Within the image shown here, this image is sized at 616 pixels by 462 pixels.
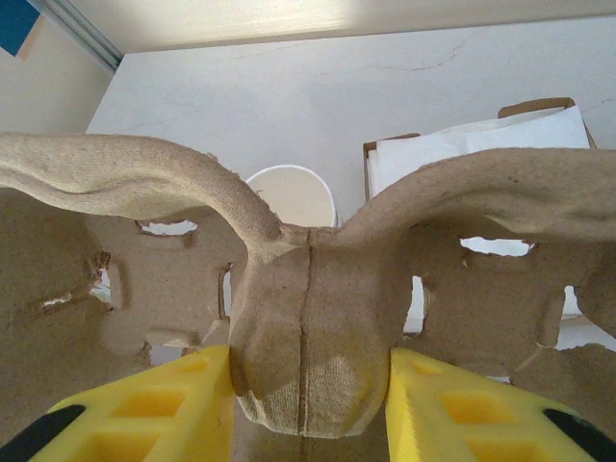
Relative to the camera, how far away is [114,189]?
8.5 cm

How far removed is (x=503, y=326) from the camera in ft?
0.350

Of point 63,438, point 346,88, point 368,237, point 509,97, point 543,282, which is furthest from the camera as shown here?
point 346,88

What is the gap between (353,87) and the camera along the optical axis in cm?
53.0

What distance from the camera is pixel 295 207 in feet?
0.885

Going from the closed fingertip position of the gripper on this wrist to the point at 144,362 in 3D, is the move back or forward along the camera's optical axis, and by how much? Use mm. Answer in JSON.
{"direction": "forward", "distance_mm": 32}

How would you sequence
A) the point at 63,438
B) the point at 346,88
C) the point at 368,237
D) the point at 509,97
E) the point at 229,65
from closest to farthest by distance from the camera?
the point at 63,438, the point at 368,237, the point at 509,97, the point at 346,88, the point at 229,65

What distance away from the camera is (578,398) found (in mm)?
105

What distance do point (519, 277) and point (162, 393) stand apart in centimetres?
9.3

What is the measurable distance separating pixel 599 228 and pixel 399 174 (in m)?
0.329

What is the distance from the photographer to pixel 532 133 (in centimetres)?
36.9

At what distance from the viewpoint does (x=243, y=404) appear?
0.301ft

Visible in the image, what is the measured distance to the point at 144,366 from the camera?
0.125 meters

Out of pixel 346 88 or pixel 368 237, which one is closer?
pixel 368 237

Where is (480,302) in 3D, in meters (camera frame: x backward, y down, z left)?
(-0.105, 0.020, -0.049)

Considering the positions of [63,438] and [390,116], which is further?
[390,116]

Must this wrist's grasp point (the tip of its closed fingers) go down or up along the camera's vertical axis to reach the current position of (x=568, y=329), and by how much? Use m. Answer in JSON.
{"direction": "down", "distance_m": 0.056}

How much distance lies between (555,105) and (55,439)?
445 millimetres

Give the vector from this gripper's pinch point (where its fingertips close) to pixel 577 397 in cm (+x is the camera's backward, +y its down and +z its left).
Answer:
(-1.1, 1.3, -7.5)

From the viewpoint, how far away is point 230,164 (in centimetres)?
55.8

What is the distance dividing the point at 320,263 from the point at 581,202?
0.053 m

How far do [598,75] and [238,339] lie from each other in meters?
0.511

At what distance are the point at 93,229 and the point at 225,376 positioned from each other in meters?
0.072

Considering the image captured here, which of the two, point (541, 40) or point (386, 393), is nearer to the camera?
point (386, 393)

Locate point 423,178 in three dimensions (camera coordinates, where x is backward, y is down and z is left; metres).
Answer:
(-0.073, -0.010, -0.023)

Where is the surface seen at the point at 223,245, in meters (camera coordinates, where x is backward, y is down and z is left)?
(-0.114, 0.004, 0.025)

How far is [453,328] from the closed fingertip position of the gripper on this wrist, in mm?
44
